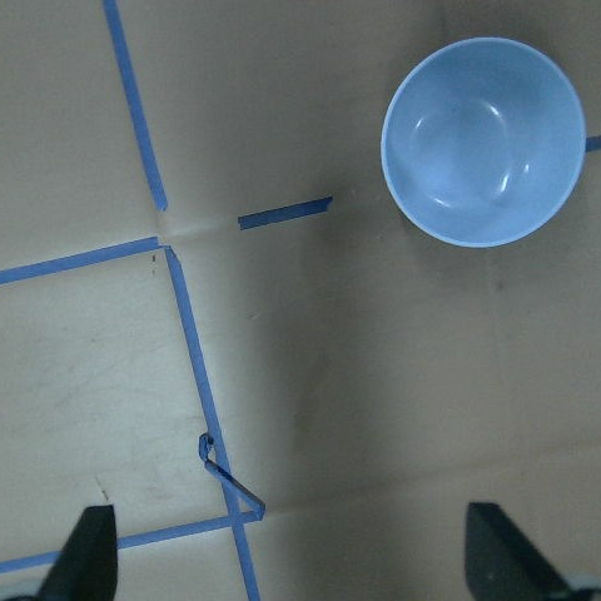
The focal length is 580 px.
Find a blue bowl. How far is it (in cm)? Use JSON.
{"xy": [482, 140], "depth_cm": 42.6}
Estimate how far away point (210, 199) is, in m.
0.44
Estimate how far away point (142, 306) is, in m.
0.46
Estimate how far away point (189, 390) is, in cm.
46.7
